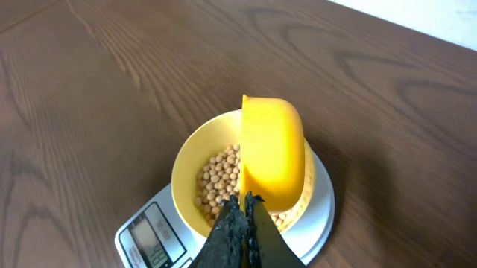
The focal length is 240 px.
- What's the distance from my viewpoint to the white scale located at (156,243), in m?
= 0.244
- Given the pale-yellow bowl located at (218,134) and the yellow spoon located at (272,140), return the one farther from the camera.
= pale-yellow bowl
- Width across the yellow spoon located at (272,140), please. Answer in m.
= 0.031
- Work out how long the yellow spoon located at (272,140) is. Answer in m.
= 0.055
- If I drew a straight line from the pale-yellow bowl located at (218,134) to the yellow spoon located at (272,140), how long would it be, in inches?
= 5.1
